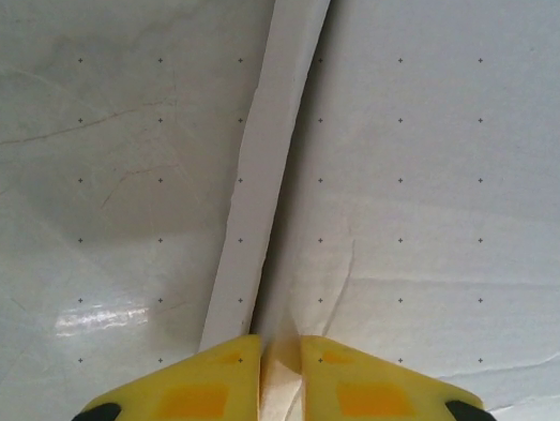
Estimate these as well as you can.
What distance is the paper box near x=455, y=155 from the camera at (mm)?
About 120 millimetres
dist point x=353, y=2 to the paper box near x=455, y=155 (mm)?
About 51 millimetres
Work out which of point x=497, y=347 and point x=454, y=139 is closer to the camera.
Point x=454, y=139
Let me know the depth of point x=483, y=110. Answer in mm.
About 119 millimetres
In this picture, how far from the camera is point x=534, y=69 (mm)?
About 122 millimetres
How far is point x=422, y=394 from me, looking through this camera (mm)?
About 66 millimetres
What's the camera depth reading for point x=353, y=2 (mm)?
About 100 millimetres
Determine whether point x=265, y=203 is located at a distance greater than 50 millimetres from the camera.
Yes
